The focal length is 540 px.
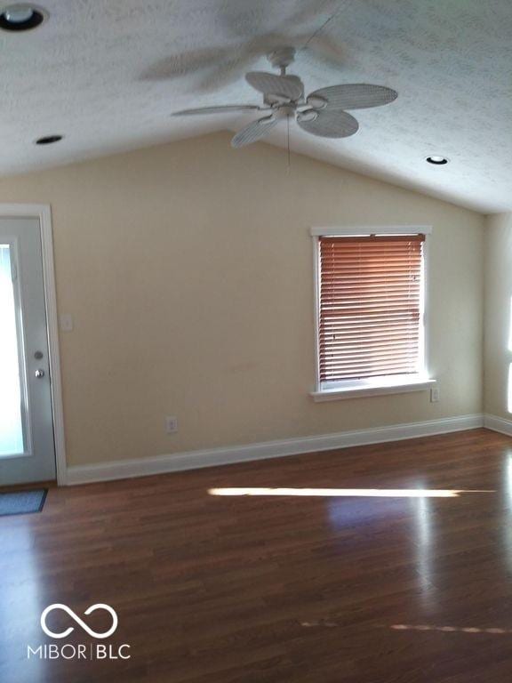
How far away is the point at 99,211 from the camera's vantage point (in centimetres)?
401

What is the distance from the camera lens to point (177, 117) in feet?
11.5

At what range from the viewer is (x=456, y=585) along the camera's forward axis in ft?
8.69

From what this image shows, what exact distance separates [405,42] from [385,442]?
338 centimetres

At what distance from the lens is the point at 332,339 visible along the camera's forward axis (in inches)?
187

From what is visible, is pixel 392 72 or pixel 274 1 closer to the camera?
pixel 274 1

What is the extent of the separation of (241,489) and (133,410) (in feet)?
3.44

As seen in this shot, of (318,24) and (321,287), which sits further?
(321,287)

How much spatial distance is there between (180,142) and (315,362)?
211 centimetres

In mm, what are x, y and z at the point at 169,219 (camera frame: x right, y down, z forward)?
(-675, -951, 4176)

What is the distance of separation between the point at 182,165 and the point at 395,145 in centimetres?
161

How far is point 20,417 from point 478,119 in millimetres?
3719

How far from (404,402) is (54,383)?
3.07 m

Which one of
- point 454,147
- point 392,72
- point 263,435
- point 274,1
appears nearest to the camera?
point 274,1

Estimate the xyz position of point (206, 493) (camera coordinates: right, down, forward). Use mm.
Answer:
(-356, 1094, 3873)

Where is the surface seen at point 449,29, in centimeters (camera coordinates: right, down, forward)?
(84, -135, 233)

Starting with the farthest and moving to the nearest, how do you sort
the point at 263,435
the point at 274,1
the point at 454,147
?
the point at 263,435
the point at 454,147
the point at 274,1

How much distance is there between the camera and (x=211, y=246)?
4301 millimetres

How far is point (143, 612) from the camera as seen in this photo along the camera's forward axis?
98.6 inches

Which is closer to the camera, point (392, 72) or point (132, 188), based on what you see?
point (392, 72)

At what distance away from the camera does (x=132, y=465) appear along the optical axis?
13.9ft

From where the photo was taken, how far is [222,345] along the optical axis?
4.40 meters

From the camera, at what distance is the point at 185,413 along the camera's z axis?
4340 mm
